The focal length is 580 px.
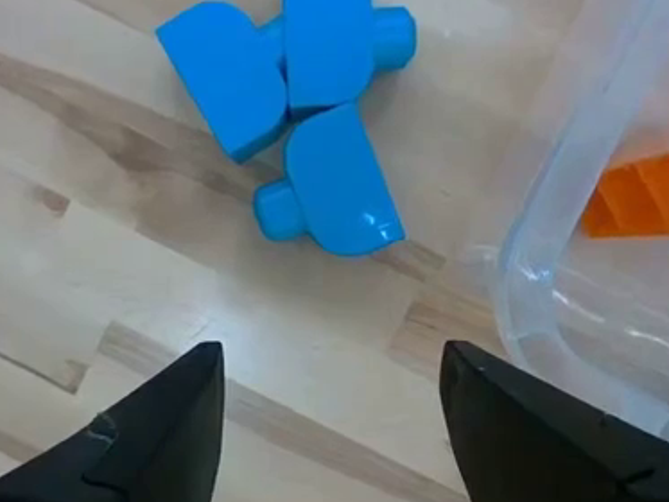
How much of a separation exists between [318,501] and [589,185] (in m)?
0.213

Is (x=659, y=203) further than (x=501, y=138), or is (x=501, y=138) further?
(x=501, y=138)

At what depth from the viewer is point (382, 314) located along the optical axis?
288 mm

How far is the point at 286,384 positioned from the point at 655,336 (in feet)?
0.598

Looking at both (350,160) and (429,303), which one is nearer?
(350,160)

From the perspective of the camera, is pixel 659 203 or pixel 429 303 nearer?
pixel 659 203

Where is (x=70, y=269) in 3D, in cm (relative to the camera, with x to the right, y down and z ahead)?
(-13.1, 0.9, 28.0)

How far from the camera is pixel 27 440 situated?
11.01 inches

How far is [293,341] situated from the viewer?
0.938 ft

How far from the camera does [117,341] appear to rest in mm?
282

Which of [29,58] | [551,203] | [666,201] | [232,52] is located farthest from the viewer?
[29,58]

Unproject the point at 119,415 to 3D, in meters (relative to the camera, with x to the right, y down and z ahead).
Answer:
(-0.028, 0.021, 0.073)

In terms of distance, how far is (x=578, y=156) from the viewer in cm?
14.2

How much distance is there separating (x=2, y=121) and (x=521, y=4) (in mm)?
258

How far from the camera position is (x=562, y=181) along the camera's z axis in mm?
141

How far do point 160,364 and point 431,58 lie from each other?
0.199 metres

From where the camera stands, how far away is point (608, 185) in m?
0.248

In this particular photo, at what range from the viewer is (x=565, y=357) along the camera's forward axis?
0.142 metres

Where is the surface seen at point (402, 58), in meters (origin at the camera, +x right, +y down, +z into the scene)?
(0.029, -0.085, 0.264)

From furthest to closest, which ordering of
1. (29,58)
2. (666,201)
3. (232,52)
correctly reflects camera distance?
(29,58) > (232,52) > (666,201)

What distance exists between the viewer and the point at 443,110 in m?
0.289

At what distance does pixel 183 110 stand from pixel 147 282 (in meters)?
0.086

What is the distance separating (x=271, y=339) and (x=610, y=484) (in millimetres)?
232
